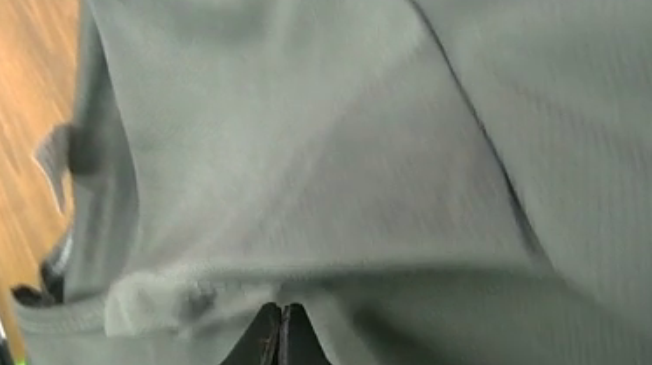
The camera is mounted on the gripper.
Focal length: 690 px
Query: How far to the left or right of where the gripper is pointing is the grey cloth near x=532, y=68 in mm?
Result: right 41 millimeters
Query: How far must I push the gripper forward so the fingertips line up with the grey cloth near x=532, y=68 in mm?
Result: 6 millimeters
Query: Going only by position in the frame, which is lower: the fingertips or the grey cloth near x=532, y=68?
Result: the fingertips
